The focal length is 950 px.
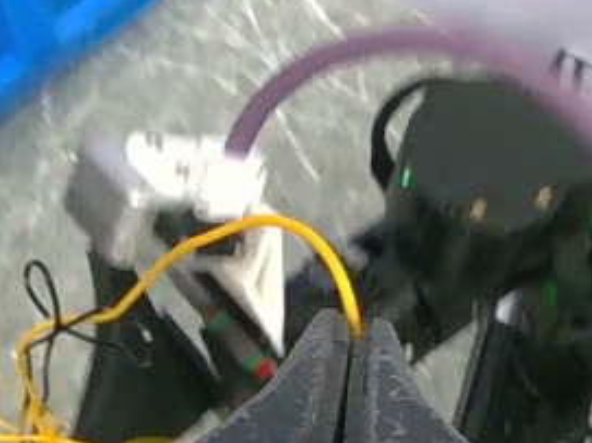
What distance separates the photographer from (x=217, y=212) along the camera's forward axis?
0.294 metres

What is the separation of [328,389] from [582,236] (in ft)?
0.823

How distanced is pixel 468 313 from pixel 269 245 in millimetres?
89

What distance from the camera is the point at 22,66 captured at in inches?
21.34

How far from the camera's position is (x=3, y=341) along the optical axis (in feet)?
1.724

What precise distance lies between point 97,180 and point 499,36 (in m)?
0.568

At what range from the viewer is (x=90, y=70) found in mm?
623

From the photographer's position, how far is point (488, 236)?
29.6cm

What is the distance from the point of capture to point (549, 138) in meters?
0.304

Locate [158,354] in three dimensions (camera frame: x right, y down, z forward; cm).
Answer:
(-5.1, 5.1, 37.0)

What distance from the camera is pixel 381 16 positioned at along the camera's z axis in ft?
2.427

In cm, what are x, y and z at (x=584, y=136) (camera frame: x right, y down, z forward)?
(9.6, -2.8, 30.5)

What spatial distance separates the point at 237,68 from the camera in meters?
0.664

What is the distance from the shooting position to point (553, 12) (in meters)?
0.752

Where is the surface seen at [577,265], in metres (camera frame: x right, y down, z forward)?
(0.108, 0.017, 0.352)

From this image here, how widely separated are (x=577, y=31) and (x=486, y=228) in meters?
0.524
